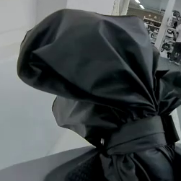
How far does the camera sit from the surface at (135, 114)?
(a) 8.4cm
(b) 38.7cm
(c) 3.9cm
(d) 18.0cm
(a) 8.4cm
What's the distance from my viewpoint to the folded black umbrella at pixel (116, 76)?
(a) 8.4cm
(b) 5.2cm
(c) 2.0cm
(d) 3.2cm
(a) 8.4cm
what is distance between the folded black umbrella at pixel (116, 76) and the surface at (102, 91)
1.7cm
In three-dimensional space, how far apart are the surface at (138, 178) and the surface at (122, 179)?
1.3cm
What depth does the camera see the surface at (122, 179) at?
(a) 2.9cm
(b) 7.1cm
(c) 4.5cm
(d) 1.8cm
(b) 7.1cm
